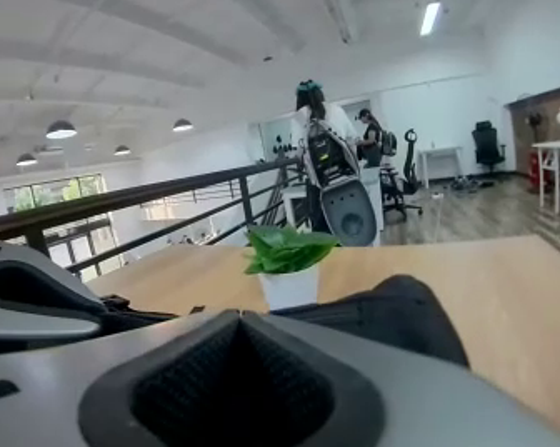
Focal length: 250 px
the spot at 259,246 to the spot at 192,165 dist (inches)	251.1
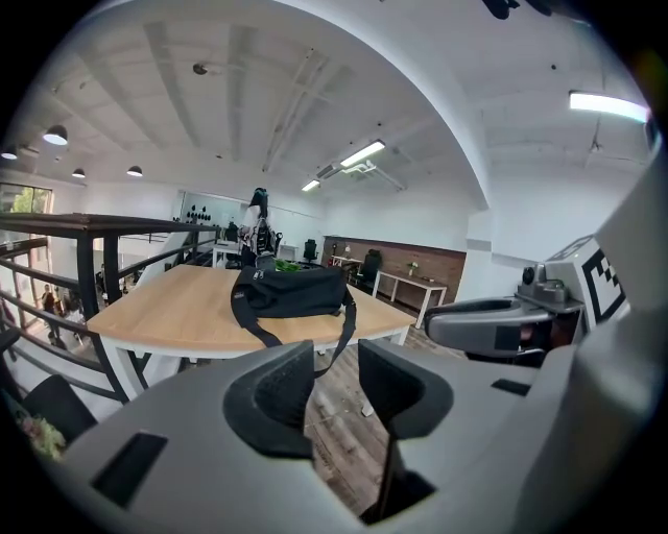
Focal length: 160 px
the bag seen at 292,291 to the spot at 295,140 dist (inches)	170.2
